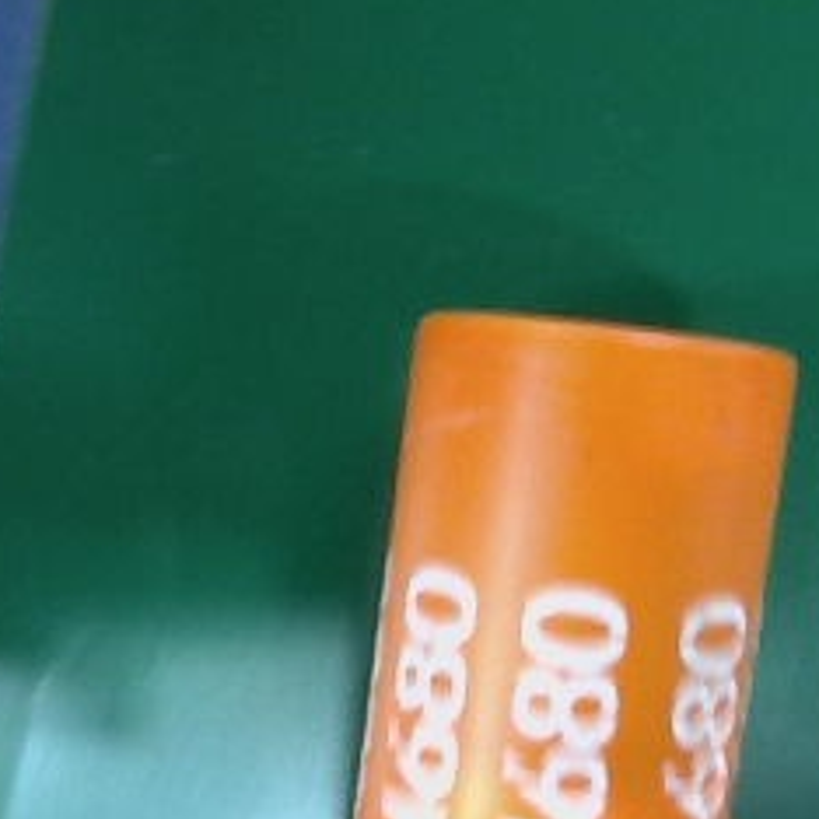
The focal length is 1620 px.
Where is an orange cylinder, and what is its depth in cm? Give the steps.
Pixel: (589, 467)
Opposite edges: (378, 644), (745, 695)
Size in the image = √((745 - 378)² + (695 - 644)²) = 371 px
Actual size ≈ 4.2 cm
Distance from the camera = focal length · actual size / size in the image = 1620 · 4.2 / 371 = 18.3 cm
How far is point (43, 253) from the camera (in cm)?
21.6
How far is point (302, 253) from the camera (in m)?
0.22
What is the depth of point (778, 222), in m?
0.21
